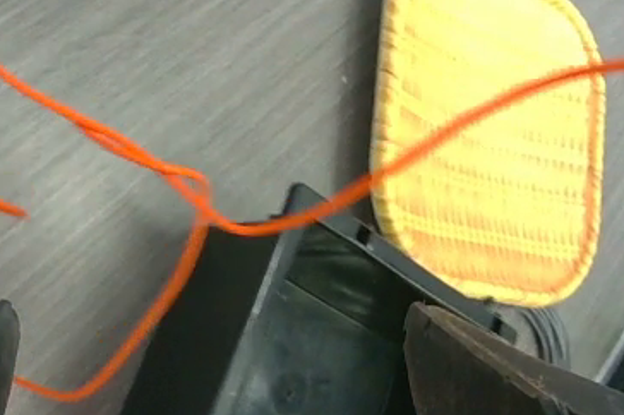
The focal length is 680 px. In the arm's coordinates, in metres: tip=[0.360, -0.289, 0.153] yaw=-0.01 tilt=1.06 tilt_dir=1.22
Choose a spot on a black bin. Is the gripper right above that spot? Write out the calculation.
Black bin: at (270, 405)
Where the gripper would land: (34, 307)
Offset right in the image ≈ 0.111 m
Offset up in the image ≈ -0.046 m
Image right, in the arm's axes = (cos(yaw), sin(yaw)) = (cos(-0.01), sin(-0.01)) = (1.000, -0.010)
Image up, in the arm's axes = (-sin(yaw), cos(yaw)) = (0.010, 1.000)
Move = offset right × image right + offset up × image up = 0.111 × (1.000, -0.010) + (-0.046) × (0.010, 1.000) = (0.111, -0.047) m
Goal = tip + move = (0.360, -0.289) + (0.111, -0.047) = (0.471, -0.336) m
Length of the move = √(0.111² + (-0.047)²) = 0.121 m
Lined up (within 0.02 m)? 0.121 ≥ 0.02, so no
